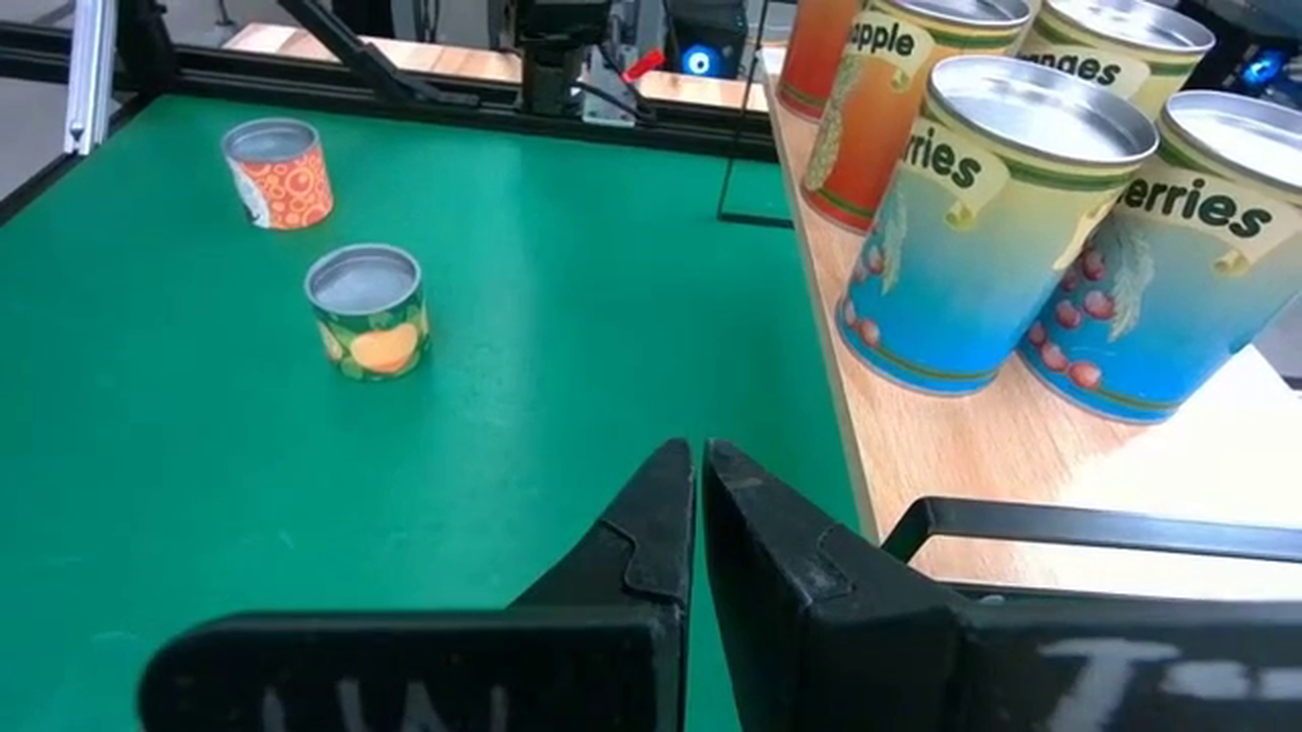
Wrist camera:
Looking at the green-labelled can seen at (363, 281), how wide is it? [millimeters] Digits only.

59

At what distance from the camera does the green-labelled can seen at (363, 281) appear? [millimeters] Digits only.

393

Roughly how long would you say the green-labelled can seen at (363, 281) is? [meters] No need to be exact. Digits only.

0.08

